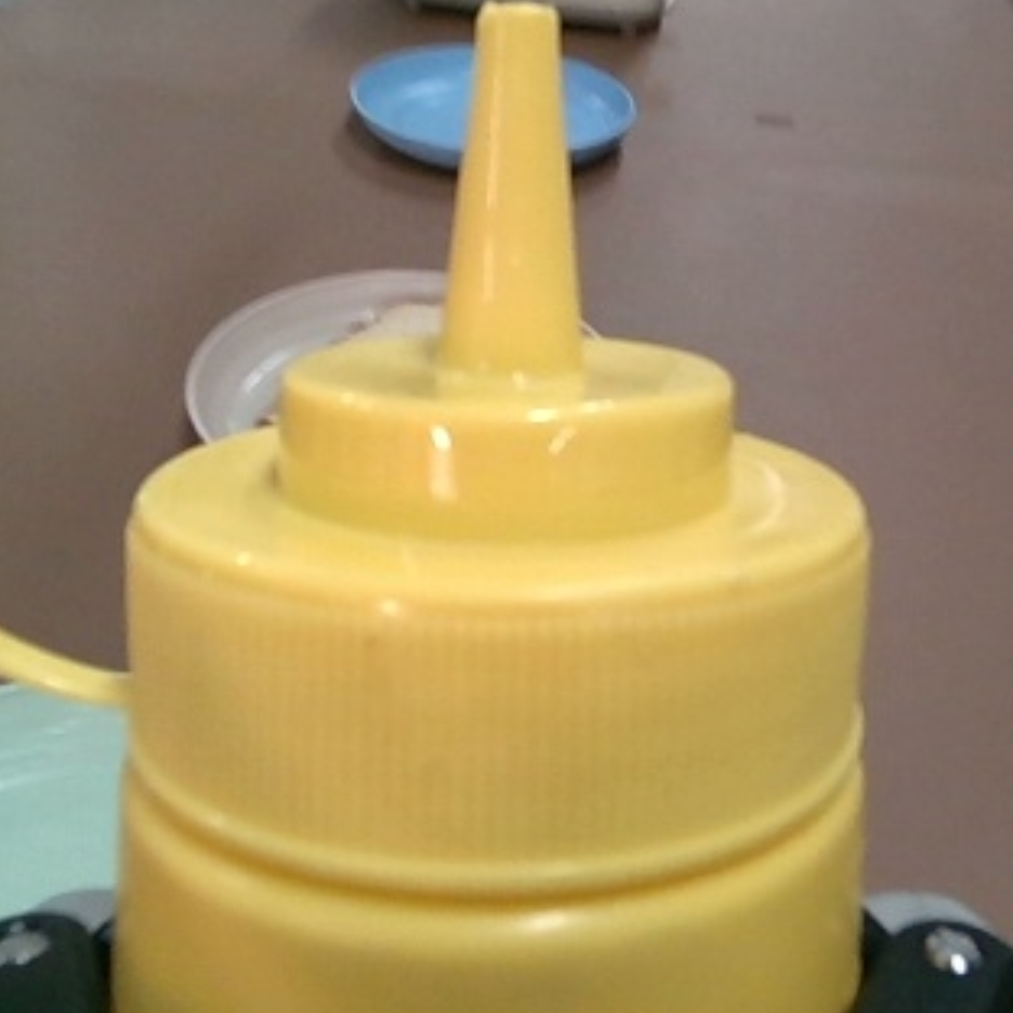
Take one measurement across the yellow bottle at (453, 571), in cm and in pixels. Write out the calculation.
Real size ≈ 5.4 cm
Edge pixels: (128, 566), (865, 579)
Size in the image = sqrt((865 - 128)^2 + (579 - 566)^2) = 737 px
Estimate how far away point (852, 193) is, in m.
0.870
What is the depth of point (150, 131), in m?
0.835
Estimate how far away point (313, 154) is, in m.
0.832
